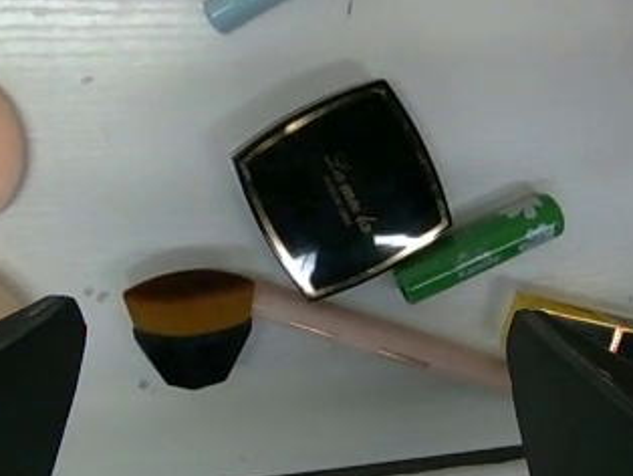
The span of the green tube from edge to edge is 19 mm.
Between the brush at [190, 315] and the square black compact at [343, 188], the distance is 70 mm.
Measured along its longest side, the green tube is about 69 mm.
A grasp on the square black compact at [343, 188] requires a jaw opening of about 66 mm.
